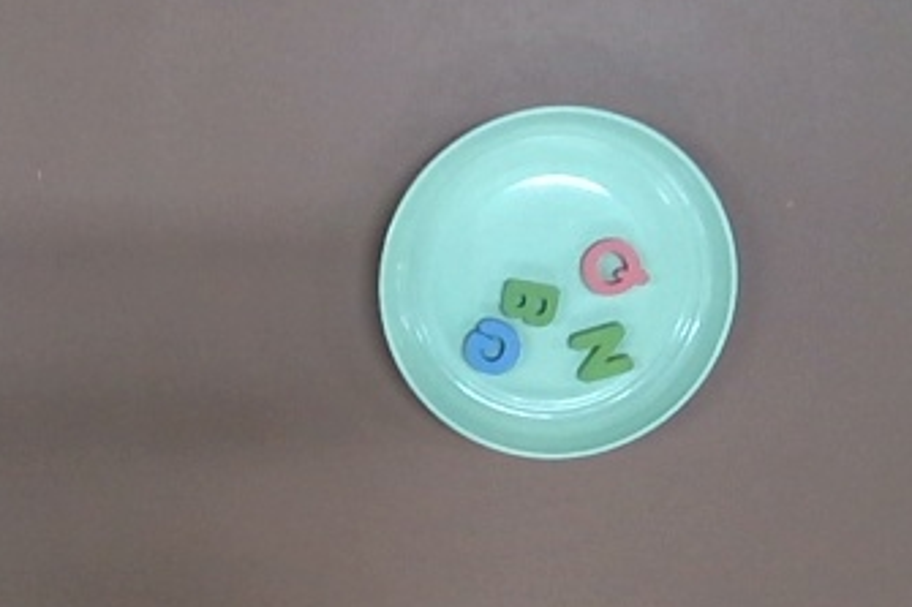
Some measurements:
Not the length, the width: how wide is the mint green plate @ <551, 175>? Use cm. approx. 19.8 centimeters
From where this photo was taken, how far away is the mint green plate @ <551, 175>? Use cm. approx. 58.9 centimeters
